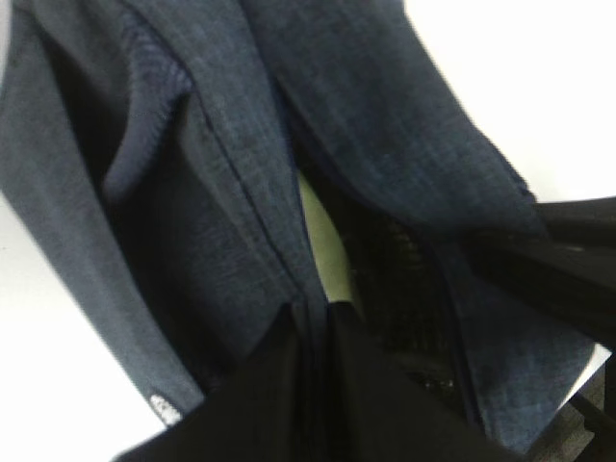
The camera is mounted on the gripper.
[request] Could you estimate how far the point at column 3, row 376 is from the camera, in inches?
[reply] ~10.8 inches.
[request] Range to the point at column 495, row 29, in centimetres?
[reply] ~42.6 centimetres.
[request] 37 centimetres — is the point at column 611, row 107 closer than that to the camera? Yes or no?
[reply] No.
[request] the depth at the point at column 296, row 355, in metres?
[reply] ~0.090 metres.
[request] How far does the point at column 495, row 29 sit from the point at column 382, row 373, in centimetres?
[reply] ~42.1 centimetres.
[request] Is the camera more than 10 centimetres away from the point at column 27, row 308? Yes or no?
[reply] Yes.
